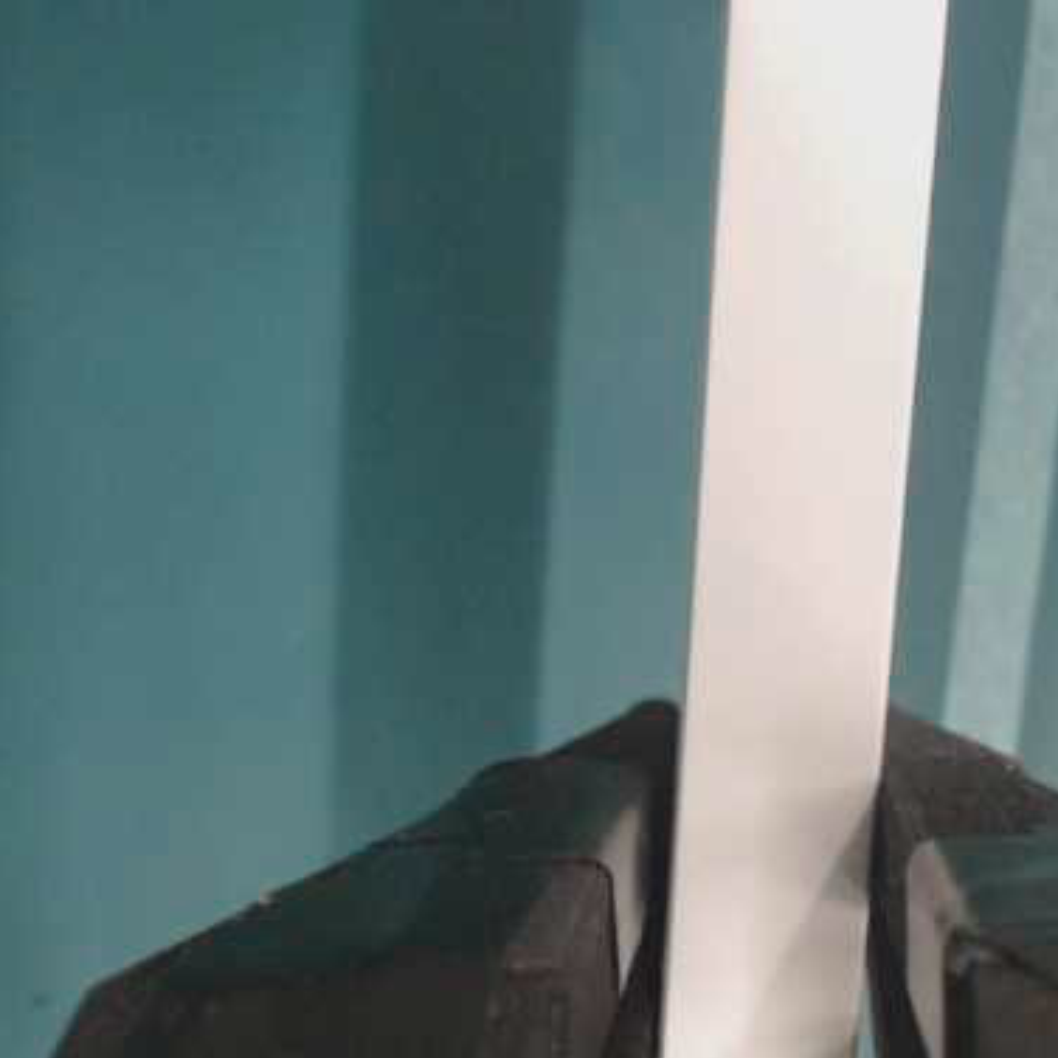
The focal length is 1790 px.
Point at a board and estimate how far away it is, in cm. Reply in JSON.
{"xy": [814, 423], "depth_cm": 12.2}
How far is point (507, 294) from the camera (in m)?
0.255
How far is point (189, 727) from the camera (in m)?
0.269
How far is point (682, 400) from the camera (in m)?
0.258
